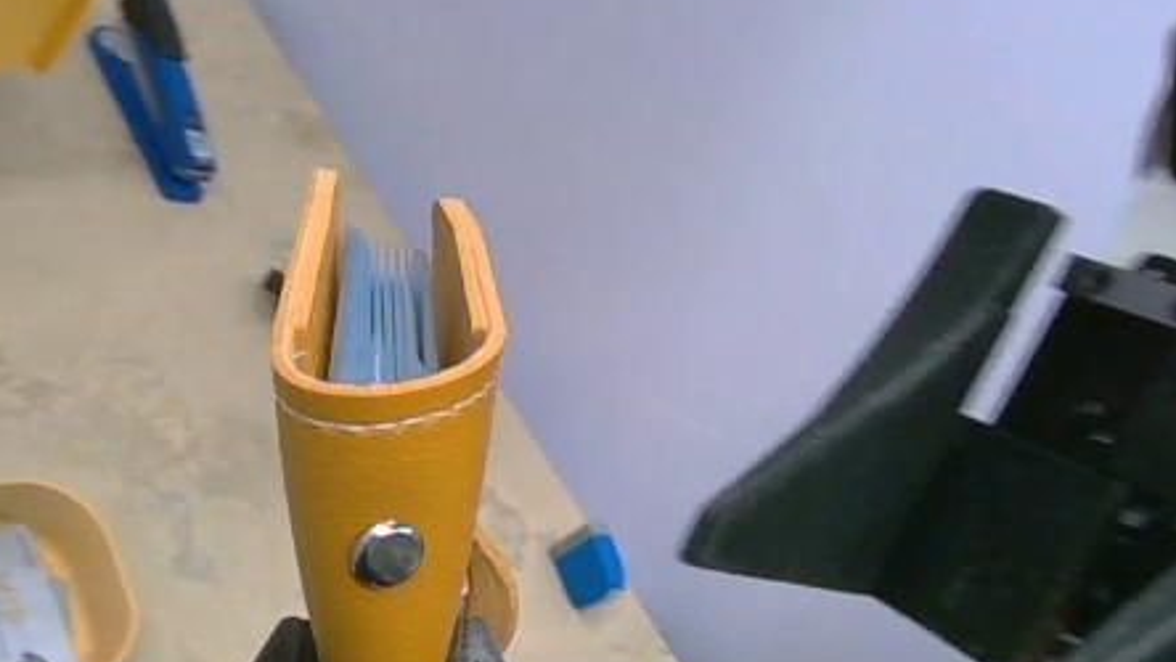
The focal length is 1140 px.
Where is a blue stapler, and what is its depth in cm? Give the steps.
Position in the image: (139, 48)
Edge pixels: (119, 1), (196, 199)
Size in pixels = √((196 − 119)² + (199 − 1)²) = 212 px
True size ≈ 14.6 cm
Distance = focal length × true size / size in pixels = 1140 × 14.6 / 212 = 78.5 cm
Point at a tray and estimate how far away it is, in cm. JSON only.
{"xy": [30, 504], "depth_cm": 53.4}
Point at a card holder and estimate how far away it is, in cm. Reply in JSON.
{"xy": [380, 446], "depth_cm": 9.7}
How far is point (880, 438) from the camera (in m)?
0.249
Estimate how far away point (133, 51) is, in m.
0.767
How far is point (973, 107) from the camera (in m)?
0.691
